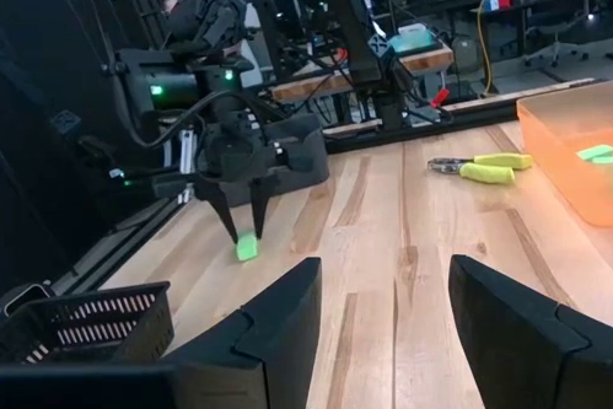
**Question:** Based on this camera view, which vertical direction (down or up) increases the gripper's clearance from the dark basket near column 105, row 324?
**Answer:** Up

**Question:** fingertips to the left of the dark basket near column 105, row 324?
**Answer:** Nope

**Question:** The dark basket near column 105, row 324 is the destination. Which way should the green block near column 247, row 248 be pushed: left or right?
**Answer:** Left

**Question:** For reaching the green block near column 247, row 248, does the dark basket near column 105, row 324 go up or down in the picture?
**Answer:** Up

